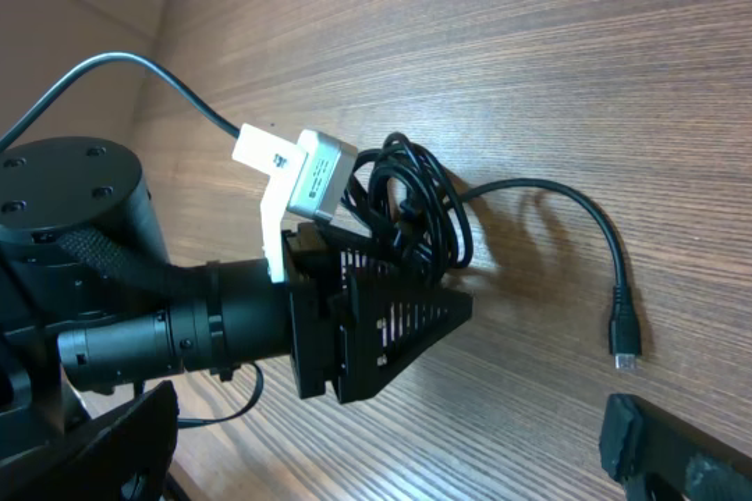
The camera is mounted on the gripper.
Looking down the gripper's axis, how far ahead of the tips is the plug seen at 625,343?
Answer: 12.4 cm
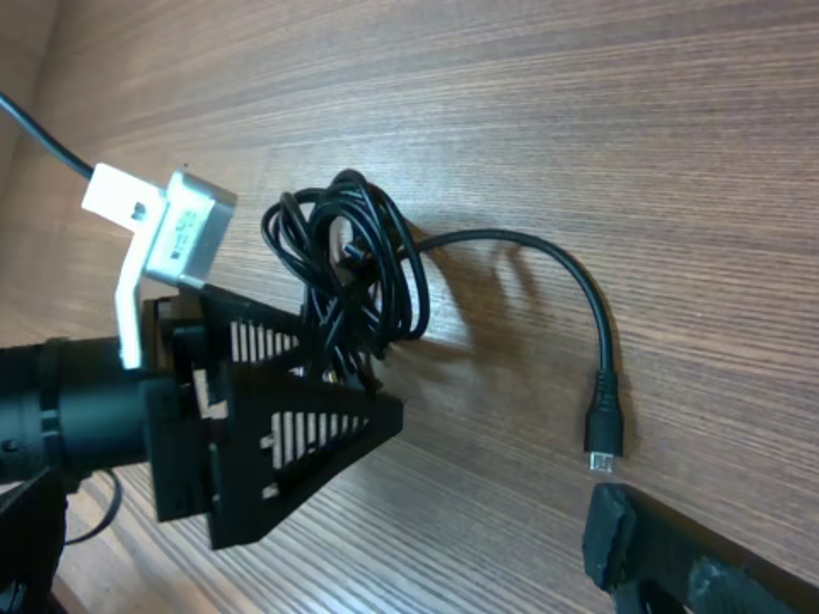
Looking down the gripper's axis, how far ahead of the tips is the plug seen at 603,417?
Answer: 13.0 cm
